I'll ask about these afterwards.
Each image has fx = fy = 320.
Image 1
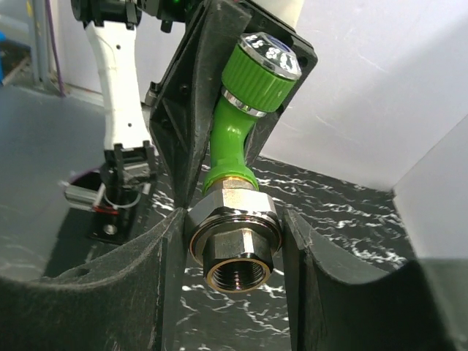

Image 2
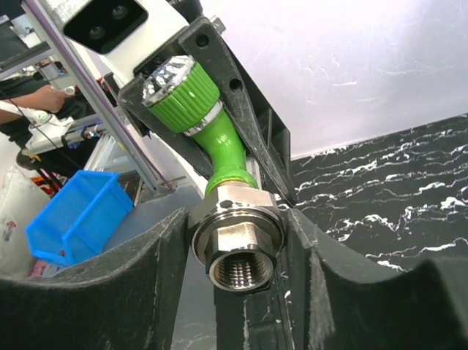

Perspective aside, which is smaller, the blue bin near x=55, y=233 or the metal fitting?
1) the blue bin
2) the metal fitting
2)
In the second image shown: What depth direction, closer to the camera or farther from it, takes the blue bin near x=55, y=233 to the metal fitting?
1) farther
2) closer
2)
